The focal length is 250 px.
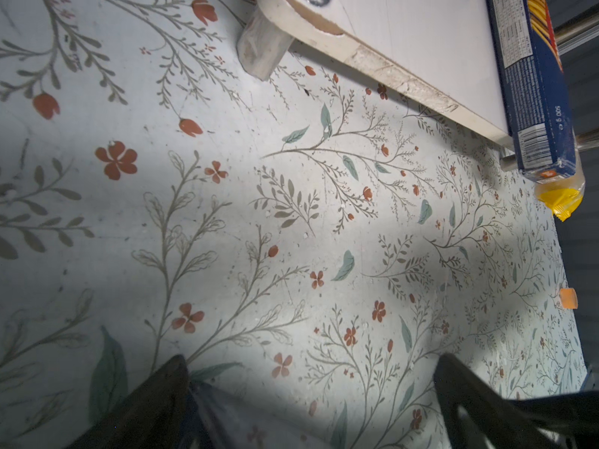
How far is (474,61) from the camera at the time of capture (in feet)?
0.757

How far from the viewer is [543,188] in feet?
0.932

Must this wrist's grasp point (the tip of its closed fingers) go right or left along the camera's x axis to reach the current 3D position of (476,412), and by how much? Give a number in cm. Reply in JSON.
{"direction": "right", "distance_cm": 4.7}

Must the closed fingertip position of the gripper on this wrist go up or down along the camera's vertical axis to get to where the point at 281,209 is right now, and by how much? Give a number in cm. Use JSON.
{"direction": "up", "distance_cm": 6.0}

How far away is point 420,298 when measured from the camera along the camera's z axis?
0.779ft

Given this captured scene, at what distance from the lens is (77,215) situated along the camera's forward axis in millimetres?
114

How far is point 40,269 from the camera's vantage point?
10.6cm

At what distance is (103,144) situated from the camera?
123 mm

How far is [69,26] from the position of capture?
0.400ft

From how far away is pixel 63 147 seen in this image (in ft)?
0.377

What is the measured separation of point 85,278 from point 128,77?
3.68 inches

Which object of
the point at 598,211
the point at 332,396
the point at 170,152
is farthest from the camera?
the point at 598,211

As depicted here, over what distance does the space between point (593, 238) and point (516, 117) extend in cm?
57.0

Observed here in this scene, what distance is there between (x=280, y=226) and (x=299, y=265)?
0.028m

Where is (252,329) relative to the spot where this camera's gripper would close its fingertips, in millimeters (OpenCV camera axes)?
(-31, 6, 54)

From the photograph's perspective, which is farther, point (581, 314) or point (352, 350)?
point (581, 314)

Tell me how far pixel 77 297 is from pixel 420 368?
0.252m

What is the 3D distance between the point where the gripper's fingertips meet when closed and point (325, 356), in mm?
85

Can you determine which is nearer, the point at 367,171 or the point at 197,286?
the point at 197,286

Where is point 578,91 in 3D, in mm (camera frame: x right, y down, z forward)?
(675, -301, 571)

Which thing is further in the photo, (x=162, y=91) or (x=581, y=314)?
(x=581, y=314)

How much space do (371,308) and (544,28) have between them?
1.042 ft

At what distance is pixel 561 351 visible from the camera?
1.493 feet

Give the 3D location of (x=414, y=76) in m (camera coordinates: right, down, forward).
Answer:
(0.077, -0.092, 0.163)

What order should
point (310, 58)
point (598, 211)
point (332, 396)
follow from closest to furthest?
1. point (332, 396)
2. point (310, 58)
3. point (598, 211)

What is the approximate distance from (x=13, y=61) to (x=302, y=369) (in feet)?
0.652

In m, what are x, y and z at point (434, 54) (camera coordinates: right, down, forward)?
(0.102, -0.120, 0.184)
